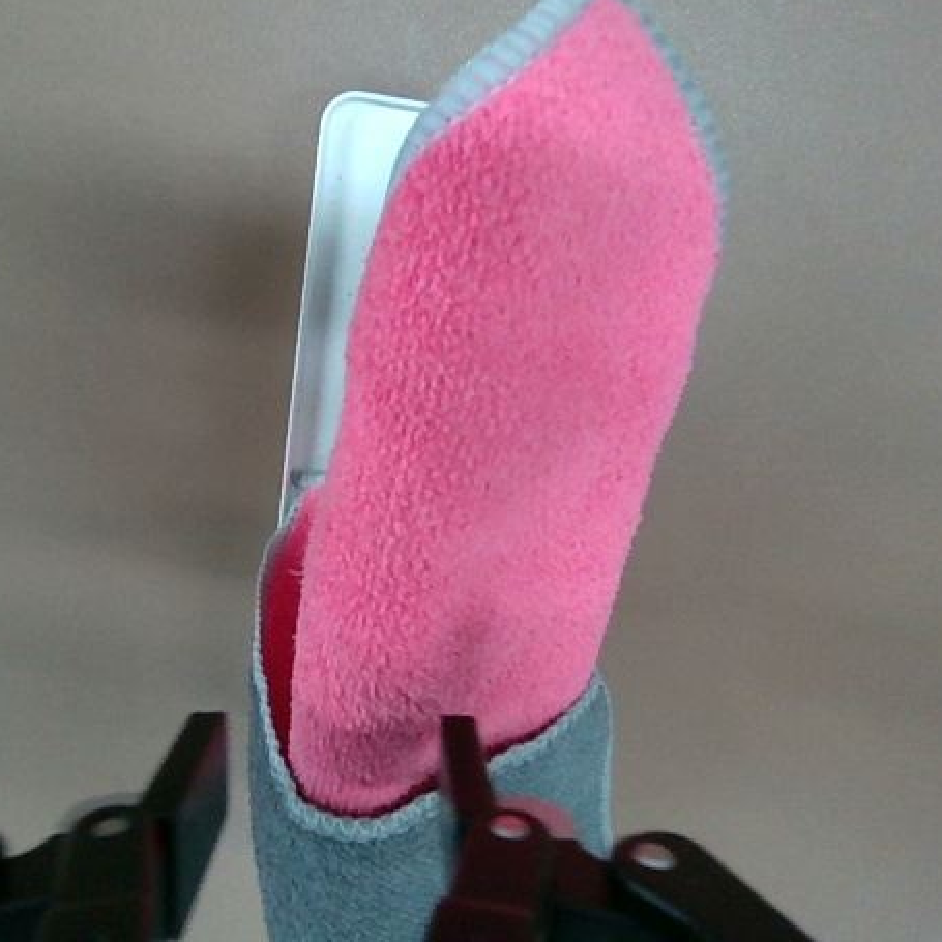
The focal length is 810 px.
> To reach the white tray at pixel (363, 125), how far do I go left or right, up or down, forward or back? I need it in inches. Reply in plain English.
Should be 0.2 inches to the right, 6.0 inches up and 3.3 inches forward.
